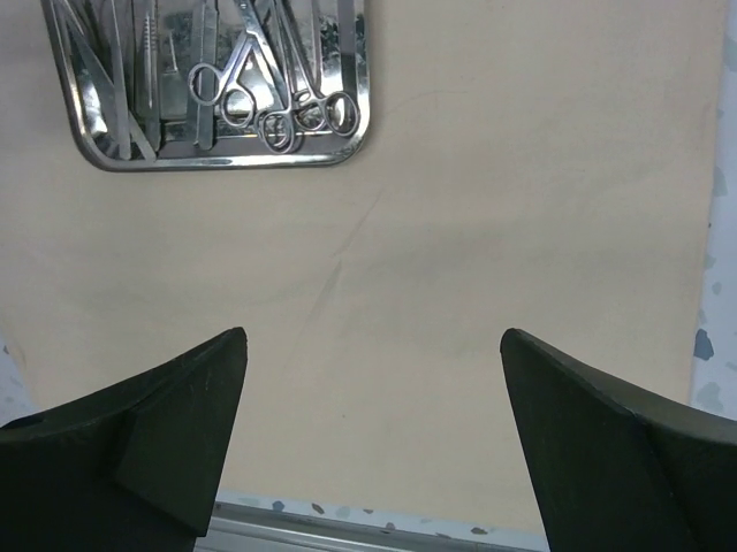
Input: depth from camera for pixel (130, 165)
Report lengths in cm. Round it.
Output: 36 centimetres
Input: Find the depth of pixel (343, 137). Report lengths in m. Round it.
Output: 0.30 metres
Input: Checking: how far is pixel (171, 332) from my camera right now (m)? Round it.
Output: 0.41 metres
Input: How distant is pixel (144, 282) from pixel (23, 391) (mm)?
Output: 236 millimetres
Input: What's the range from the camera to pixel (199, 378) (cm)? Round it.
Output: 11 centimetres
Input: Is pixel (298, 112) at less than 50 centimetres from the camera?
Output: yes
